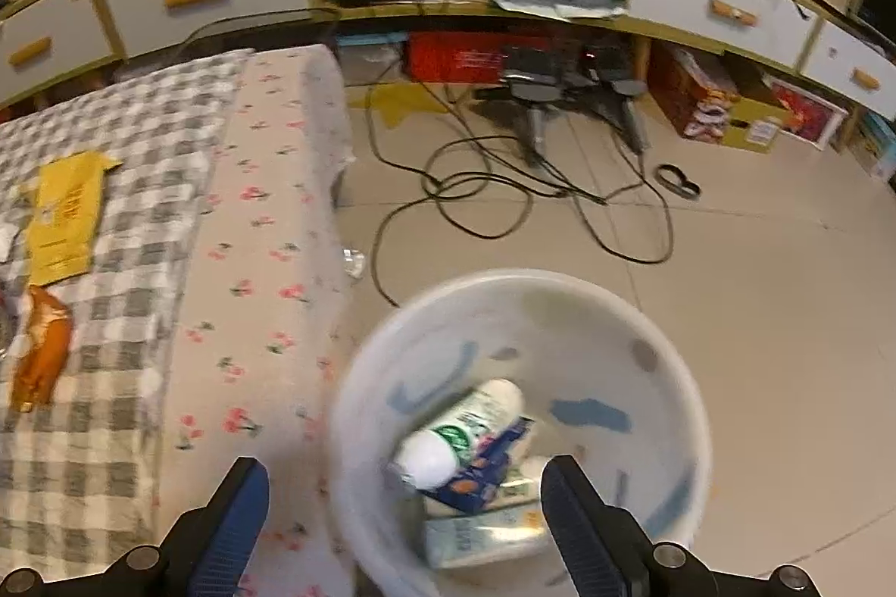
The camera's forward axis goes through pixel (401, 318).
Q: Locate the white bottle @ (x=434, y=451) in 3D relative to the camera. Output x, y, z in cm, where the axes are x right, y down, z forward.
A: (1.8, 6.6, 28.0)
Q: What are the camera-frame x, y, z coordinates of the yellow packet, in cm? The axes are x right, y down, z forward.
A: (-22.8, -7.1, 24.1)
